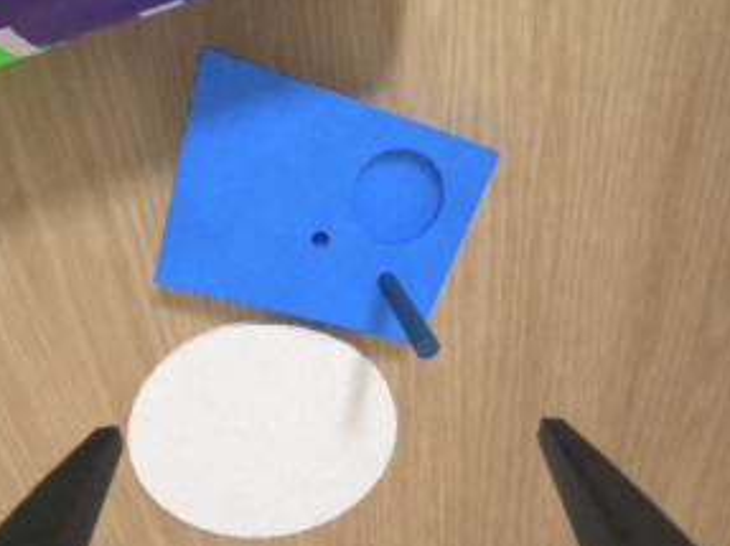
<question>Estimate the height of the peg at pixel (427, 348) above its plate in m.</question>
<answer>Around 0.045 metres</answer>
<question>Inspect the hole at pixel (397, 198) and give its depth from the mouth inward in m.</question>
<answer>Around 0.004 metres</answer>
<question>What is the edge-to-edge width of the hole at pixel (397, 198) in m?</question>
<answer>Around 0.029 metres</answer>
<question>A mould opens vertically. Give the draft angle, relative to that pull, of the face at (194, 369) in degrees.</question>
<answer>Around 90°</answer>
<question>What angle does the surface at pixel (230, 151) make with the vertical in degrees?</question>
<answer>Around 90°</answer>
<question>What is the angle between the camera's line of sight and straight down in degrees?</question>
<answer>Around 24°</answer>
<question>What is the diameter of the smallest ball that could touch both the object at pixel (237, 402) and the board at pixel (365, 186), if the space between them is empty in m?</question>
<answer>Around 0.007 metres</answer>
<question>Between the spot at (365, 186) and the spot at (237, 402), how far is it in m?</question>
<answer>Around 0.090 metres</answer>
